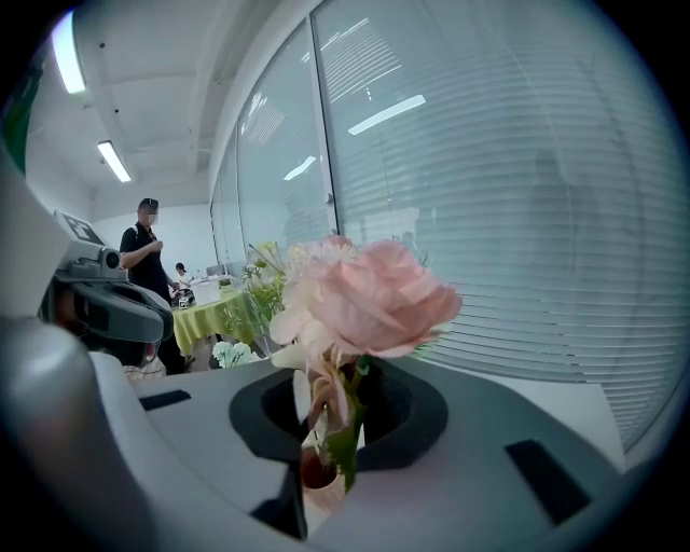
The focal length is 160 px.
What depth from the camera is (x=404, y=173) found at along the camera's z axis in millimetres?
319

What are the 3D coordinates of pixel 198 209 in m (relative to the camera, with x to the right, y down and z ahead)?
(-3.398, -1.459, 2.959)

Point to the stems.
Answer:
(355, 415)

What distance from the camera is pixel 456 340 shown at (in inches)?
12.10

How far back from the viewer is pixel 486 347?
0.26 m

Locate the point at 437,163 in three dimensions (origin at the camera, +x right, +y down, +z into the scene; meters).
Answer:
(0.191, -0.220, 0.268)

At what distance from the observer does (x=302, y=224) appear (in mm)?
598

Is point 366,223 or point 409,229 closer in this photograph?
point 409,229

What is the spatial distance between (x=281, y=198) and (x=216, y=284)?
1166 mm

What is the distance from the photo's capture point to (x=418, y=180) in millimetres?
303

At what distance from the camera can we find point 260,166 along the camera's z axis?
2.588ft

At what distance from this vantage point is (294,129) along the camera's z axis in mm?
521

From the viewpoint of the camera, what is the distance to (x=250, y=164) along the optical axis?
0.90 metres

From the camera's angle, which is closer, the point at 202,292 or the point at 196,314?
the point at 196,314

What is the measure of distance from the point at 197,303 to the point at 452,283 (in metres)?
1.74

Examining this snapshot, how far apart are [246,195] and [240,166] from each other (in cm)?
31.8

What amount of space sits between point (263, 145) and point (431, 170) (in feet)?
3.03

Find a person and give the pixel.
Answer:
(146, 259)

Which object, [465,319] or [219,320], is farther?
[219,320]
